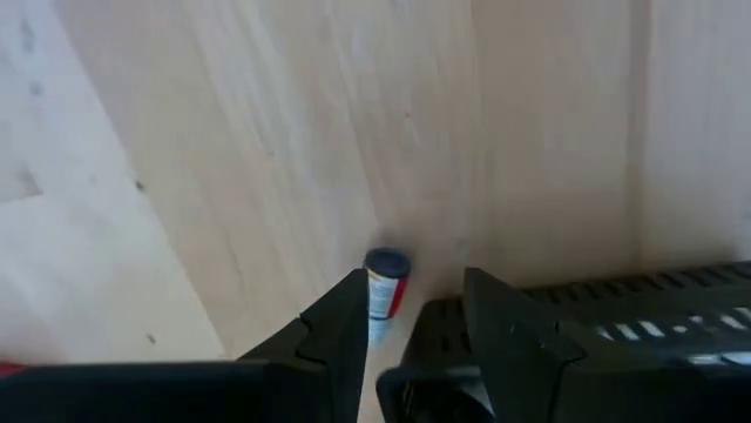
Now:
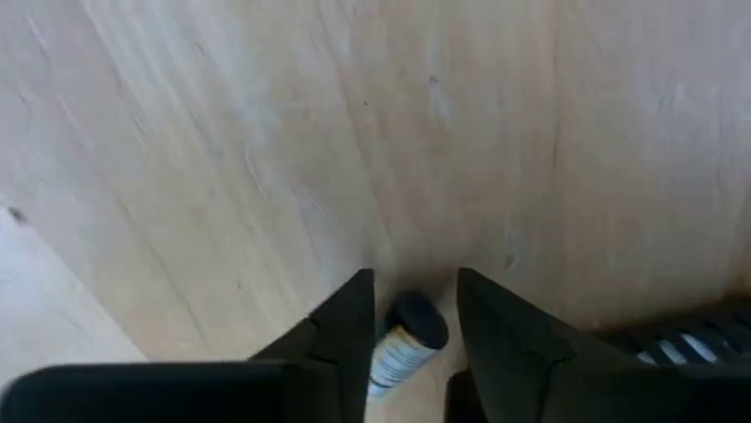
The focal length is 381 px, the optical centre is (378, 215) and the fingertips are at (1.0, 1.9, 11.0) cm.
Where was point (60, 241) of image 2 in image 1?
[161, 207]
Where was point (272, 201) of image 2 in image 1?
[302, 188]
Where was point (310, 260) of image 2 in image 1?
[323, 234]
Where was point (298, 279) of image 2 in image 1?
[314, 247]
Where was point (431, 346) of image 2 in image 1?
[394, 276]
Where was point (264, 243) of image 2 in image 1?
[293, 219]
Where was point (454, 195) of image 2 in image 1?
[423, 192]
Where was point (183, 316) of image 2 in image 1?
[232, 269]
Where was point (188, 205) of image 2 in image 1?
[248, 190]
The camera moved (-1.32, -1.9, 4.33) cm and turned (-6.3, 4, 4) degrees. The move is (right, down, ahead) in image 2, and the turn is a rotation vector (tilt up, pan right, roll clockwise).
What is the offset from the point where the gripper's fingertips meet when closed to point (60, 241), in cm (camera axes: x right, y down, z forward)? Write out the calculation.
In image 1: (161, 207)
Lens distortion: small
Without the rotation = (161, 207) rotated by (6.3, -4, -4) degrees = (121, 181)
Shift in x = 121 - 60 = 61 px
Pixels from centre = 121 - 378 = -257 px
Depth = (focal length * move right - pixels from centre * move ahead) / shift = (381 * (-1.32) - (-257) * 4.33) / 61 = (-502.92 - (-1112.81)) / 61 = 609.89 / 61 = 10.0 cm
Right of the camera = (x - centre x) * depth / focal length = (60 - 378) * 10.0 / 381 = -8.3 cm
Down from the camera = (y - centre y) * depth / focal length = (241 - 215) * 10.0 / 381 = 0.7 cm
Offset = (right, down, depth) - fingertips = (-8.3, 0.7, 10.0) - (1.0, 1.9, 11.0) = (-9.3, -1.2, -1.0) cm
Between the fingers? no
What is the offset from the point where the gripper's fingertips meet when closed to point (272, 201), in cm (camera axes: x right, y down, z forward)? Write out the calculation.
In image 1: (302, 188)
Lens distortion: small
Without the rotation = (302, 188) rotated by (6.3, -4, -4) degrees = (269, 151)
Shift in y = 151 - 201 = -50 px
Pixels from centre = 151 - 215 = -64 px
Depth = (focal length * move down - pixels from centre * move ahead) / shift = (381 * (-1.9) - (-64) * 4.33) / (-50) = (-723.9 - (-277.12)) / (-50) = -446.78 / (-50) = 8.9 cm
Right of the camera = (x - centre x) * depth / focal length = (272 - 378) * 8.9 / 381 = -2.5 cm
Down from the camera = (y - centre y) * depth / focal length = (201 - 215) * 8.9 / 381 = -0.3 cm
Offset = (right, down, depth) - fingertips = (-2.5, -0.3, 8.9) - (1.0, 1.9, 11.0) = (-3.5, -2.2, -2.1) cm
Between the fingers? no
